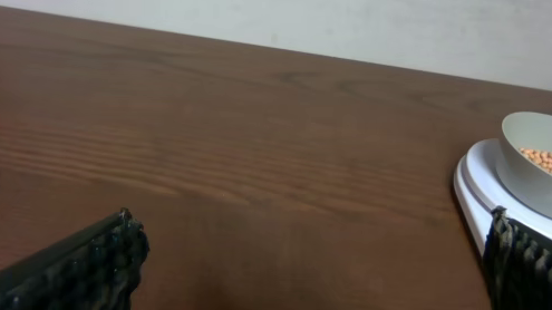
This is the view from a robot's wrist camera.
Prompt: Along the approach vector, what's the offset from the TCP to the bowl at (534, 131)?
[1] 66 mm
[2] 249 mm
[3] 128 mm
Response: [2]

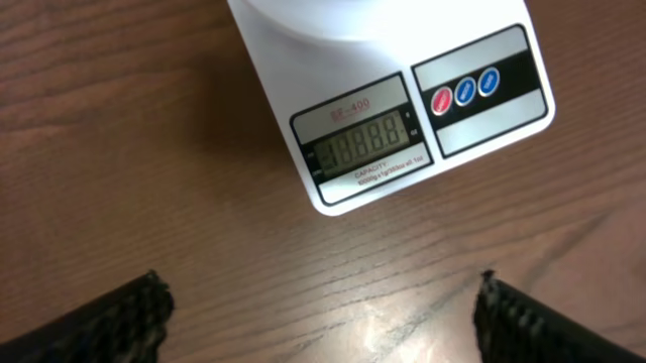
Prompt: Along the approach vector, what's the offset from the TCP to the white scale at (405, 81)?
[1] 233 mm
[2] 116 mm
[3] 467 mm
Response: [2]

